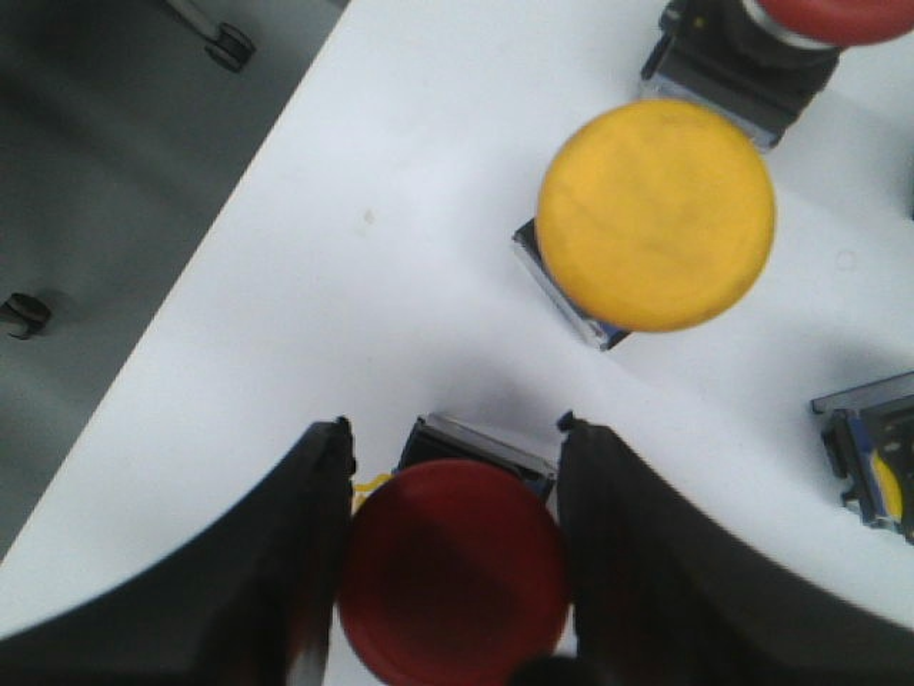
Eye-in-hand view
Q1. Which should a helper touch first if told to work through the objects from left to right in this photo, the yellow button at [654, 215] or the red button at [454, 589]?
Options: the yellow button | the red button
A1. the red button

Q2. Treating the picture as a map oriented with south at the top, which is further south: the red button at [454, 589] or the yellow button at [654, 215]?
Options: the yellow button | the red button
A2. the yellow button

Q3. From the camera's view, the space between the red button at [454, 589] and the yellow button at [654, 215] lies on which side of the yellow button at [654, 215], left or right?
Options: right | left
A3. left

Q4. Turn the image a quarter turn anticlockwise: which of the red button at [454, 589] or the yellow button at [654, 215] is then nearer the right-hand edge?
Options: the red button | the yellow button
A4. the red button

